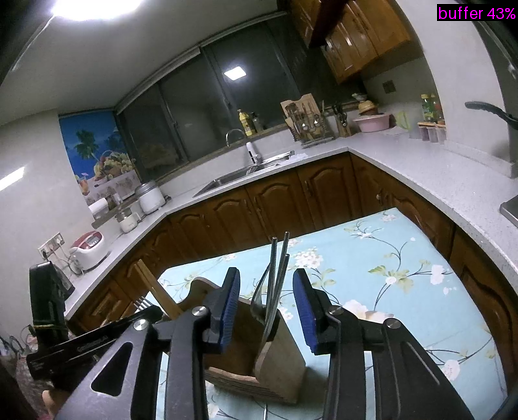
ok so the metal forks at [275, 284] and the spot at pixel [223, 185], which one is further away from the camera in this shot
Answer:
The spot at pixel [223, 185]
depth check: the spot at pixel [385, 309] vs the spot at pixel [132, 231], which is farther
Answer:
The spot at pixel [132, 231]
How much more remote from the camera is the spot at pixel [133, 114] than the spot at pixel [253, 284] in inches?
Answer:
53.6 inches
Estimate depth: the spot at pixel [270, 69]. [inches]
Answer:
59.0 inches
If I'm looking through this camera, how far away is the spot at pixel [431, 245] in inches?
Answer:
11.7 inches
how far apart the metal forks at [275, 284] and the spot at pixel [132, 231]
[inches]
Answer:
67.6 inches
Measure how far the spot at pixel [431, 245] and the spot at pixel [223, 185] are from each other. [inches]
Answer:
51.2 inches
